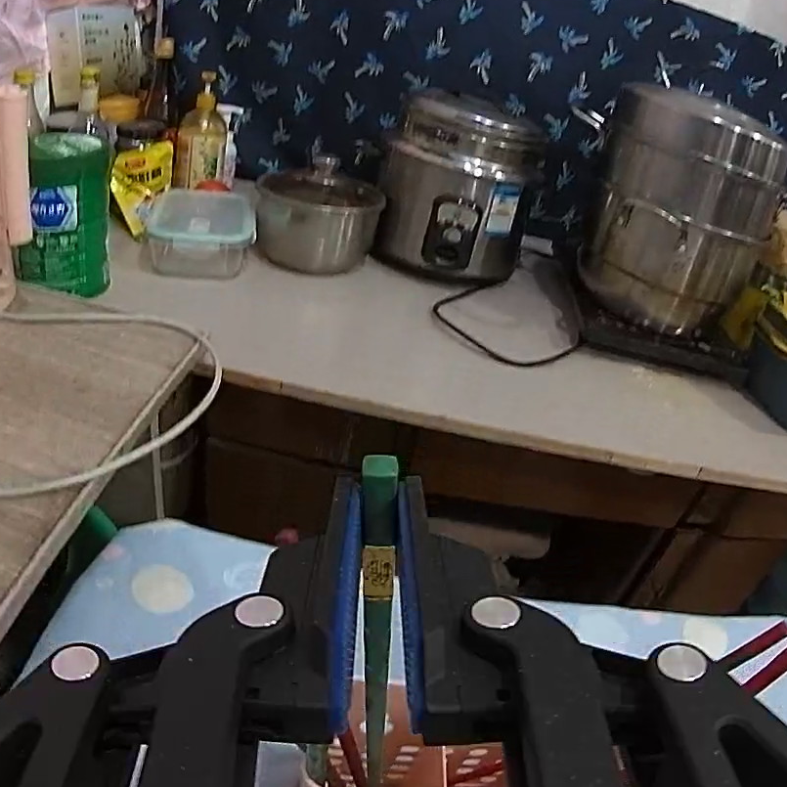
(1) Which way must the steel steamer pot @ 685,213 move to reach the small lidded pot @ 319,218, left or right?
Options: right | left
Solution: left
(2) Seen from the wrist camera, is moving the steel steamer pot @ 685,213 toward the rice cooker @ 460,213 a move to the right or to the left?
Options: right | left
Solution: left
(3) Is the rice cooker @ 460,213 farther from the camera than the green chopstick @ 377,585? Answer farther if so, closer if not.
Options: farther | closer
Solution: farther
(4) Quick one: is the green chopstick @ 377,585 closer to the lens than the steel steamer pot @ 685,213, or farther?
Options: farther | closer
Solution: closer
